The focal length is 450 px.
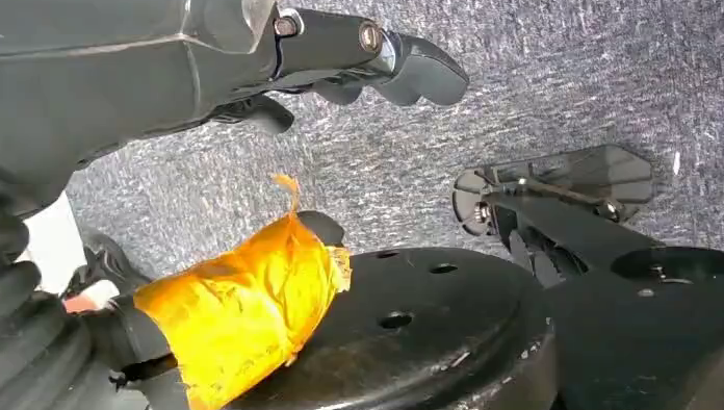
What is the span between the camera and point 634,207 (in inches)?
21.94

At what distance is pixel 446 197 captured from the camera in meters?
0.68

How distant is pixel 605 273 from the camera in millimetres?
232

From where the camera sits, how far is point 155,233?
97.3 centimetres

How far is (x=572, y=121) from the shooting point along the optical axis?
582mm

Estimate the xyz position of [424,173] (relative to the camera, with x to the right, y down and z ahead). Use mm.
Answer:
(95, -48, 689)

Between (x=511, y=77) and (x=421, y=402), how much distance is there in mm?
583

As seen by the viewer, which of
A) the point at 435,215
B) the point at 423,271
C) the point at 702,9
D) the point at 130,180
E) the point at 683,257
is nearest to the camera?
the point at 423,271

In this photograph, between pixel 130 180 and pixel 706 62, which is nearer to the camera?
pixel 706 62

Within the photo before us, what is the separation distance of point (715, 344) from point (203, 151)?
0.84 metres

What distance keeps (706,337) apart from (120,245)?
3.676 ft

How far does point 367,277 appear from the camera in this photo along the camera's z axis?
0.14m

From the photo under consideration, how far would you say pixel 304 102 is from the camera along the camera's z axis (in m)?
0.75

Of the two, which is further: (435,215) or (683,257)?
(435,215)

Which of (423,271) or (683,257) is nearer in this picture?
(423,271)

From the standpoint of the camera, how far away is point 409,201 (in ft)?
2.34

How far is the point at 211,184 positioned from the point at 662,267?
31.12 inches

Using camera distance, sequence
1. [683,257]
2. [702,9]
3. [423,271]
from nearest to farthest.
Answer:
1. [423,271]
2. [683,257]
3. [702,9]

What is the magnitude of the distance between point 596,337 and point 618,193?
0.46 metres

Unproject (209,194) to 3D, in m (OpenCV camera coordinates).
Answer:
(-0.306, -0.022, 0.884)

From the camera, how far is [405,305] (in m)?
0.12

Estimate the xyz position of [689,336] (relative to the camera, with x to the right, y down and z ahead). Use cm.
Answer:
(11.9, 4.8, 16.2)

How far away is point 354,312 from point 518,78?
1.833 ft
